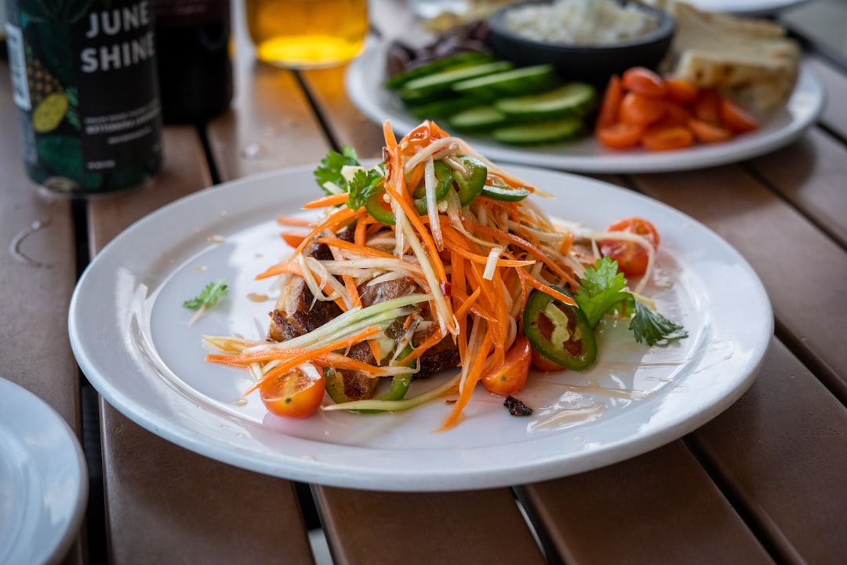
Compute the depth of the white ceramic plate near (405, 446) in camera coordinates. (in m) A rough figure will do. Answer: Approximately 0.48 m
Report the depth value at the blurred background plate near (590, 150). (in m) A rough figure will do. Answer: Approximately 0.76 m
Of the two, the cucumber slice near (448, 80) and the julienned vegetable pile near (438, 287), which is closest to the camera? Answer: The julienned vegetable pile
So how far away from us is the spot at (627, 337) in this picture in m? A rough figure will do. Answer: Approximately 0.54 m
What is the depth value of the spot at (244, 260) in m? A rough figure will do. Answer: Approximately 0.61 m
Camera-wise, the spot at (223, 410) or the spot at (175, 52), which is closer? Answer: The spot at (223, 410)
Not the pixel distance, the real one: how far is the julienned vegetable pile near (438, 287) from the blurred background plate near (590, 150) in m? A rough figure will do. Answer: Approximately 0.26 m
